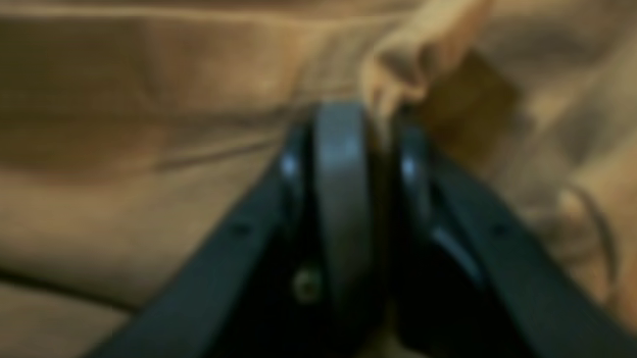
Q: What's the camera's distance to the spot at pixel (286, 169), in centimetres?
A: 9.8
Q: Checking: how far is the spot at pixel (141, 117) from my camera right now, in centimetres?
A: 13.6
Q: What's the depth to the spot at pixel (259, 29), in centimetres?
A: 13.4
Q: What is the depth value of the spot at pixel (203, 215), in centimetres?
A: 12.9
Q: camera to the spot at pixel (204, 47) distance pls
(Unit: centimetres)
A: 13.3
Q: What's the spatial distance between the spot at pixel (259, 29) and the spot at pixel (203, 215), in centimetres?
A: 4.5
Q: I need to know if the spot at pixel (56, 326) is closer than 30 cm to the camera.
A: yes
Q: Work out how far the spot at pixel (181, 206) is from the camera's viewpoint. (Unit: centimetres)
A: 13.1
